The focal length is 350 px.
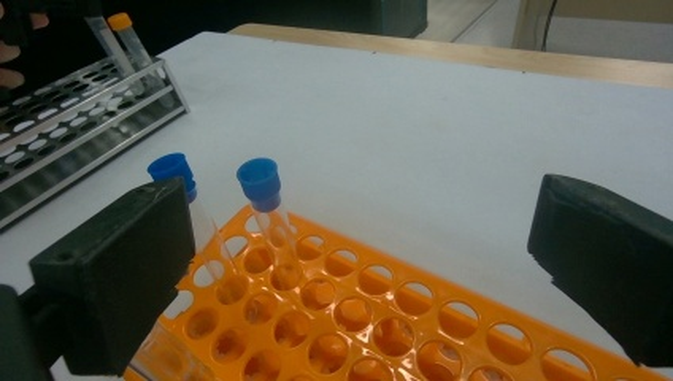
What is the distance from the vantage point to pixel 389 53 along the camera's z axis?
53.5 centimetres

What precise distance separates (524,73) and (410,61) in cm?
14.2

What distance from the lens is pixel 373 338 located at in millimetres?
163

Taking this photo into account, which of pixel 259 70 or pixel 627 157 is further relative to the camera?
pixel 259 70

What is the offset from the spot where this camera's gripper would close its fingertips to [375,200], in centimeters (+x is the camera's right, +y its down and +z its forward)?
(2.5, 0.2, 18.0)

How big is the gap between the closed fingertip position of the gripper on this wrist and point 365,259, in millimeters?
88

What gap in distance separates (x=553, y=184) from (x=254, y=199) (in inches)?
4.09

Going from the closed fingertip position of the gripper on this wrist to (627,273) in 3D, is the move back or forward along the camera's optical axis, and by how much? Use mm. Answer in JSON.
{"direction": "back", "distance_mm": 49}

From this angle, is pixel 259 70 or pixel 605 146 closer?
pixel 605 146

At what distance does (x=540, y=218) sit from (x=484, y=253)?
0.17m

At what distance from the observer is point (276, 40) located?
0.60m

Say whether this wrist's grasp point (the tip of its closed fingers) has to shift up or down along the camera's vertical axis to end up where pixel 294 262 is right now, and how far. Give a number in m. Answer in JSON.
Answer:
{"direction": "down", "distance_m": 0.031}

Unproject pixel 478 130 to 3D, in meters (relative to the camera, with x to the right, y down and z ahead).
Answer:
(0.140, -0.058, 0.337)

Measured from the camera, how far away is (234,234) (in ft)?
0.73

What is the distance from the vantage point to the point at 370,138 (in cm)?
35.5

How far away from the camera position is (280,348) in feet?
0.54

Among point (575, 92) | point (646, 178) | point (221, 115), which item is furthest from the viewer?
point (221, 115)

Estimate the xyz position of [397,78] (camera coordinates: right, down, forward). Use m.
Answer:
(0.078, -0.141, 0.436)

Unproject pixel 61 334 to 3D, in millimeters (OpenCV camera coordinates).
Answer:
(-45, 24, 56)

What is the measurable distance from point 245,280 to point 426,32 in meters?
2.38

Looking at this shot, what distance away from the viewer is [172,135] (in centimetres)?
42.0

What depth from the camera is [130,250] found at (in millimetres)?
65

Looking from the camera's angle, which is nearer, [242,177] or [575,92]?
[242,177]

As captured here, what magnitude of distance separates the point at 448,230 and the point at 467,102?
181mm

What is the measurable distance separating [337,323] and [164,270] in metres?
0.11

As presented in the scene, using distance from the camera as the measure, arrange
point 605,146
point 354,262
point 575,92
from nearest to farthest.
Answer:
point 354,262 < point 605,146 < point 575,92

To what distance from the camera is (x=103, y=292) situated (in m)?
0.06
